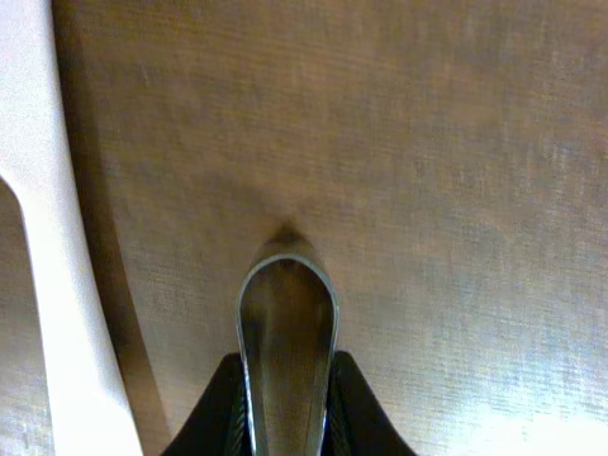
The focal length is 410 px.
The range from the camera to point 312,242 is 9.6cm.
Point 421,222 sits 9.6cm from the camera.
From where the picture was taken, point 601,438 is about 10.6cm away.
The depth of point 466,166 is 9.5cm.
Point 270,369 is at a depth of 10.8cm.
